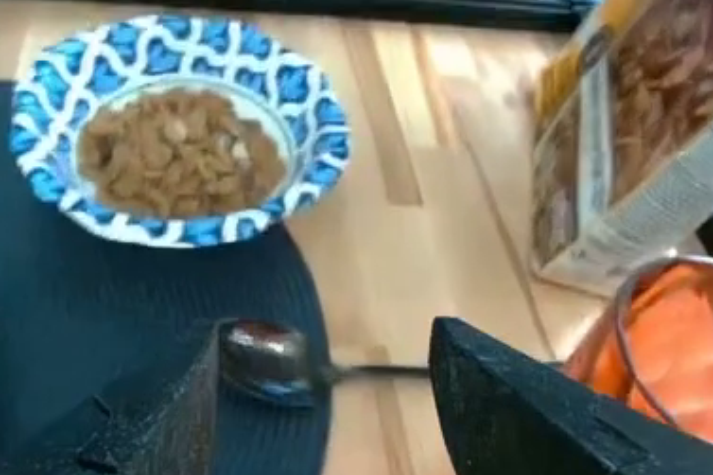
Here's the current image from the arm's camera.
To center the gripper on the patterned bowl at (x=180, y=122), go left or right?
Pretty sure it's left.
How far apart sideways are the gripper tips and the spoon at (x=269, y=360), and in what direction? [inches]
Roughly 0.6 in to the left for the spoon at (x=269, y=360).
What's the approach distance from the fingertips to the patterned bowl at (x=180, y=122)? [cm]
About 28.8 cm, forward only.
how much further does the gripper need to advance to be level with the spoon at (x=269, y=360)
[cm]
Around 15.3 cm forward.
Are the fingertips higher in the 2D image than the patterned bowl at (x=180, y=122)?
No.
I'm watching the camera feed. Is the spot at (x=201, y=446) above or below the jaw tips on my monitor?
In the image, the spot at (x=201, y=446) is below the jaw tips.
